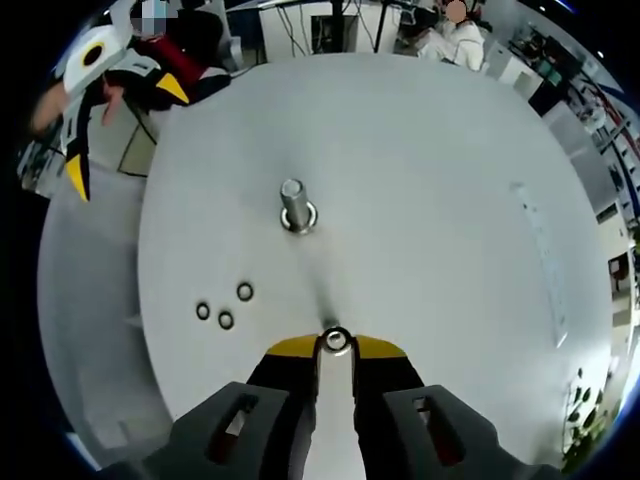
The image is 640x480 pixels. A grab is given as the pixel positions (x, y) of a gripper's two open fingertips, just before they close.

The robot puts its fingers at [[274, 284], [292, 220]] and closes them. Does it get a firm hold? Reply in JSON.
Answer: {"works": false, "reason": "finger_hits_object"}

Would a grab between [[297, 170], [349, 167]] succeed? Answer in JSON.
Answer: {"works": false, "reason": "misses"}

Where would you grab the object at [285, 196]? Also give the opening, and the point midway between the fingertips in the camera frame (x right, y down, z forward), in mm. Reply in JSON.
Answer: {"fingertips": [[269, 208], [325, 204]], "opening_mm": 50, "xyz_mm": [-26, -34, 182]}

